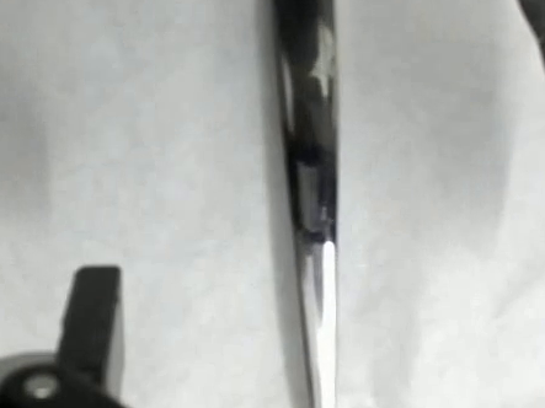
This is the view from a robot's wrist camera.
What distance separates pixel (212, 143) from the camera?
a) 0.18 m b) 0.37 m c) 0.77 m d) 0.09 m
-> a) 0.18 m
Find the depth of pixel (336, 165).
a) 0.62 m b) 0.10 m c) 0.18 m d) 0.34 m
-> c) 0.18 m
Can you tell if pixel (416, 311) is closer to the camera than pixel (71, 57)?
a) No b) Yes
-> a) No
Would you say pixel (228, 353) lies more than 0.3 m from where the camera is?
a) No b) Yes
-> a) No
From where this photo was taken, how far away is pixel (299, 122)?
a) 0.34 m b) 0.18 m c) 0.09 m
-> b) 0.18 m
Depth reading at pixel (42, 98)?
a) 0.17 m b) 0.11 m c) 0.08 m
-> a) 0.17 m
